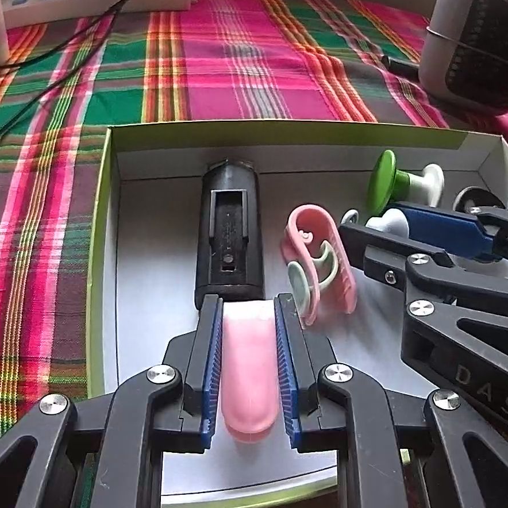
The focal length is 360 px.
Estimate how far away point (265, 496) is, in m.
0.07
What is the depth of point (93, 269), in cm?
10.4
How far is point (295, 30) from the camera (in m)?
0.32
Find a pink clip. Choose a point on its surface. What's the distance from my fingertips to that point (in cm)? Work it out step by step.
Where the fingertips would meet: at (246, 307), depth ≈ 13.1 cm
Pink clip: at (312, 248), depth ≈ 14.6 cm
Ahead = object depth - fingertip depth = 14.6 - 13.1 = 1.5 cm
Right of the fingertips ≈ 2.7 cm
Down from the fingertips ≈ -2.1 cm
Straight-line distance = √(ahead² + right² + down²) = √(1.5² + 2.7² + (-2.1)²) = 3.7 cm
